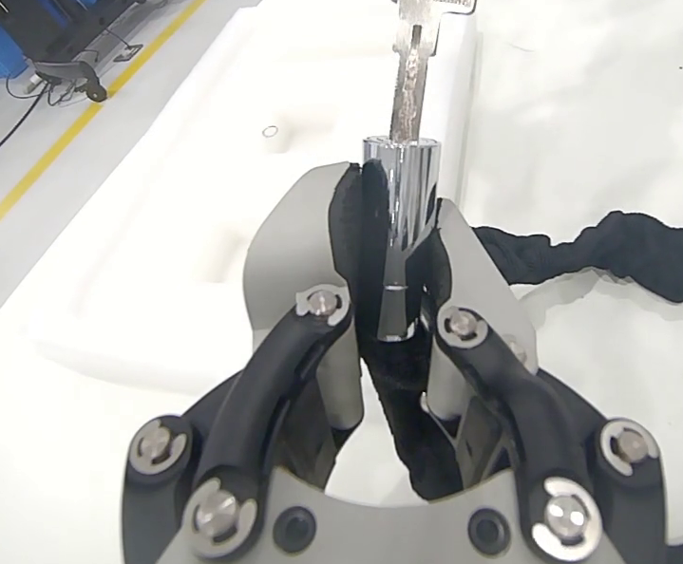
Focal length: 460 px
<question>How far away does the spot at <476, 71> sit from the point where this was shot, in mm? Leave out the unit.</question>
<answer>309</answer>
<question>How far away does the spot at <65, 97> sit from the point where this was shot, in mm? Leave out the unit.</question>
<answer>2035</answer>
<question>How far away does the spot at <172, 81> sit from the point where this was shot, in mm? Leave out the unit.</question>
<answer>1761</answer>
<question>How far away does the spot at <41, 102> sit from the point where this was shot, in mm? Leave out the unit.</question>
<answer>2091</answer>
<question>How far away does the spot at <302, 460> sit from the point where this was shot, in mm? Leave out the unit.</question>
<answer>87</answer>
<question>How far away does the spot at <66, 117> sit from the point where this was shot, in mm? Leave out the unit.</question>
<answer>1912</answer>
